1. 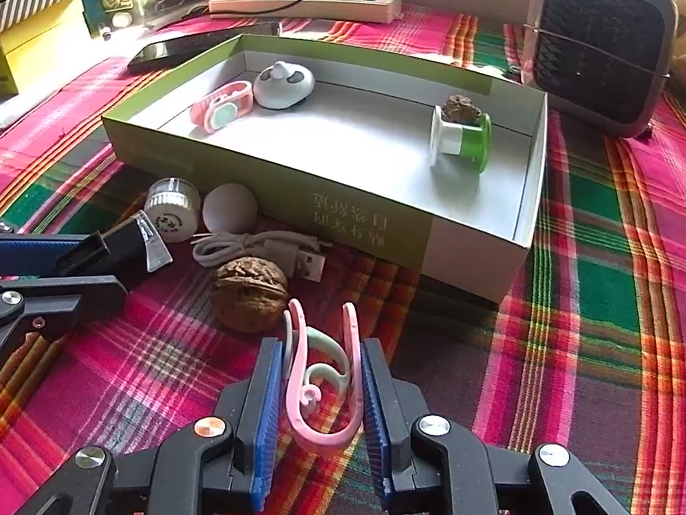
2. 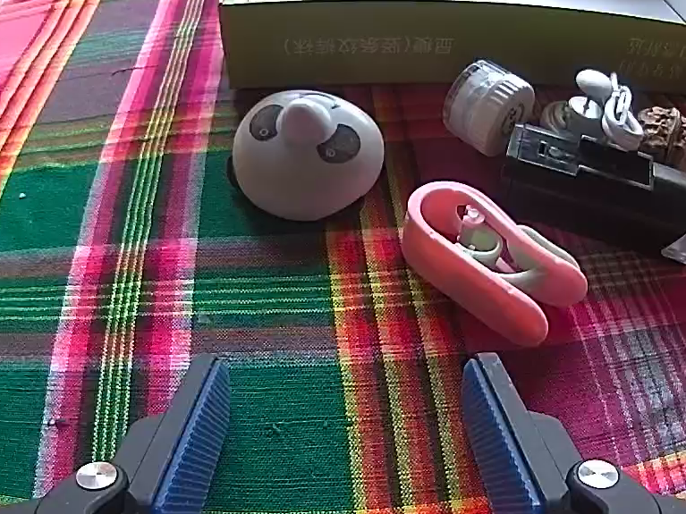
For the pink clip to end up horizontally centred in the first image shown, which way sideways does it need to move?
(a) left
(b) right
b
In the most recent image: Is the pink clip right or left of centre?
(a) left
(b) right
b
